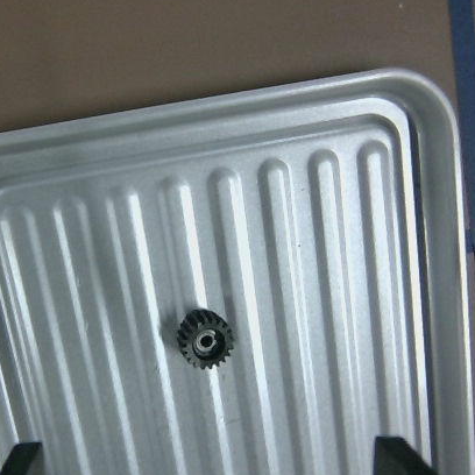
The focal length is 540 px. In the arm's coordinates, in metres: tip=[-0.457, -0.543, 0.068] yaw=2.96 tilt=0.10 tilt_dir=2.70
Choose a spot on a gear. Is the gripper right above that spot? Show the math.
Gear: pixel (205, 334)
Where the gripper would land: (179, 372)
Error right in the picture ≈ 0.010 m
Error up in the picture ≈ 0.018 m
Picture right, in the arm's axes = (cos(yaw), sin(yaw)) = (cos(2.96), sin(2.96)) = (-0.984, 0.181)
Picture up, in the arm's axes = (-sin(yaw), cos(yaw)) = (-0.181, -0.984)
Move = error right · picture right + error up · picture up = 0.010 · (-0.984, 0.181) + 0.018 · (-0.181, -0.984) = (-0.013, -0.016) m
Target = tip + move = (-0.457, -0.543) + (-0.013, -0.016) = (-0.470, -0.559) m
Length of the move = √((-0.013)² + (-0.016)²) = 0.021 m
Lined up (within 0.02 m)? 0.021 ≥ 0.02, so no
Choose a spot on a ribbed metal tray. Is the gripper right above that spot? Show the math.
Ribbed metal tray: pixel (296, 210)
Where the gripper would land: (179, 372)
Error right in the picture ≈ 0.049 m
Error up in the picture ≈ 0.067 m
Picture right, in the arm's axes = (cos(yaw), sin(yaw)) = (cos(2.96), sin(2.96)) = (-0.984, 0.181)
Picture up, in the arm's axes = (-sin(yaw), cos(yaw)) = (-0.181, -0.984)
Move = error right · picture right + error up · picture up = 0.049 · (-0.984, 0.181) + 0.067 · (-0.181, -0.984) = (-0.060, -0.057) m
Target = tip + move = (-0.457, -0.543) + (-0.060, -0.057) = (-0.517, -0.600) m
Length of the move = √((-0.060)² + (-0.057)²) = 0.083 m
Lined up (within 0.02 m)? 0.083 ≥ 0.02, so no
